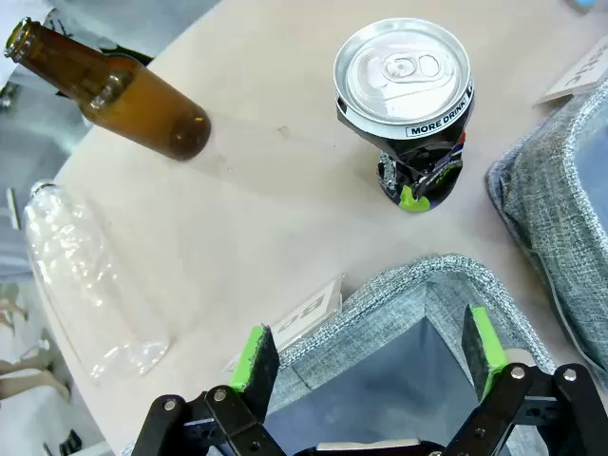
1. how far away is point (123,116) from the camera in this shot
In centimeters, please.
The depth is 20.9cm.
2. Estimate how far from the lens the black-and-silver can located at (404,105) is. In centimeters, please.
Estimated at 11.8cm.
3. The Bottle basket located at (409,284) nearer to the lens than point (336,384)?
Yes
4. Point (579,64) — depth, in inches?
Roughly 7.9in.
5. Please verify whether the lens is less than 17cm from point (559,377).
Yes
